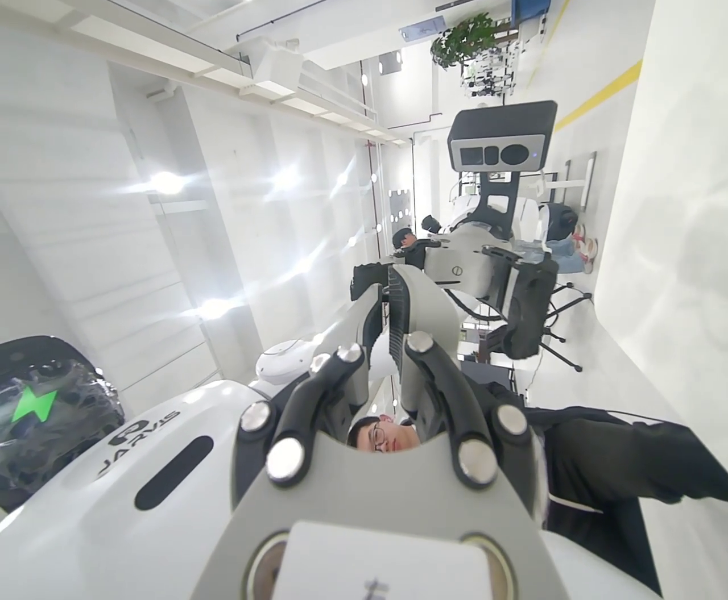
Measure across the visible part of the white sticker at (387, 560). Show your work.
True size ~ 3.6 cm
Endpoints: (283, 560), (487, 560)
Size in pixels = 487 - 283 = 204 px
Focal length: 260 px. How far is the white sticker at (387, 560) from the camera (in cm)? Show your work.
Depth = focal length * true size / size in pixels = 260 * 3.6 / 204 = 4.6 cm
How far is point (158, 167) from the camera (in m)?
3.701
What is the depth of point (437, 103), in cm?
571.4
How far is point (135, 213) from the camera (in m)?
3.453
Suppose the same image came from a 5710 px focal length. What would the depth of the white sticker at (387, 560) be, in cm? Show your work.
Depth = focal length * true size / size in pixels = 5710 * 3.6 / 204 = 100.8 cm
